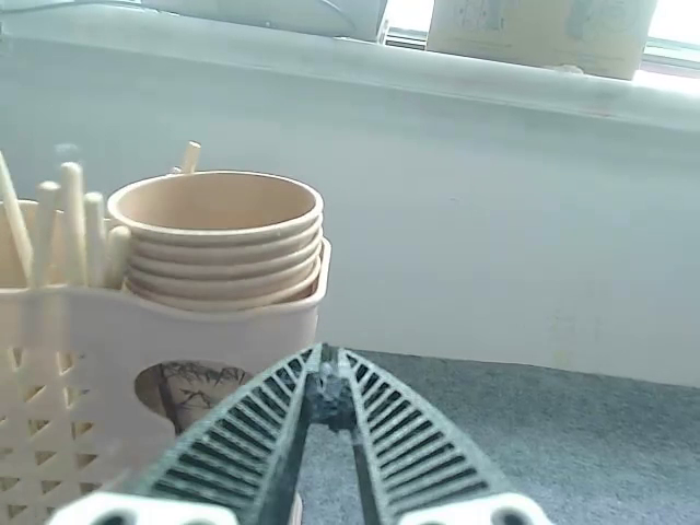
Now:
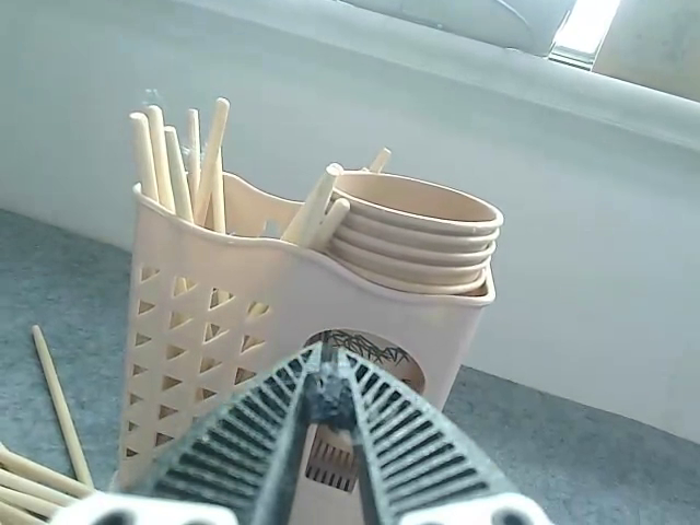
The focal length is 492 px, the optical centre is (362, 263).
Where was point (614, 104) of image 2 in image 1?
[445, 77]
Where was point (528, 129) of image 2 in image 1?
[375, 113]
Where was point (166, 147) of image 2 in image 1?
out of view
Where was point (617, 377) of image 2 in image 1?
[505, 329]
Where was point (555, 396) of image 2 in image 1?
[455, 360]
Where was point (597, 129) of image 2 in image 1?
[437, 103]
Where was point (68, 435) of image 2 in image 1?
out of view
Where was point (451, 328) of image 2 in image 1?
[281, 336]
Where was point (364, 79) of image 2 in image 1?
[203, 87]
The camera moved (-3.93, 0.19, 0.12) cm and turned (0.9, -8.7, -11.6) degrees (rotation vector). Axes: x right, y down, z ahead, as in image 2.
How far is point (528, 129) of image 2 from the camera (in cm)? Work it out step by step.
In image 1: (375, 113)
Lens distortion: small
With the camera's turn undone = (375, 113) rotated by (-0.9, 8.7, 11.6) degrees = (480, 132)
Parallax in x = 480 - 528 = -48 px
Pixels from centre = 480 - 362 = 118 px
Depth = (focal length * move right - pixels from centre * move ahead) / parallax = (492 * (-3.93) - 118 * 0.12) / (-48) = (-1933.56 - 14.16) / (-48) = -1947.72 / (-48) = 40.6 cm
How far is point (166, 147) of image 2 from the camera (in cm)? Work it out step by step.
In image 1: out of view, so can't triangulate
Estimated depth: about 19.5 cm
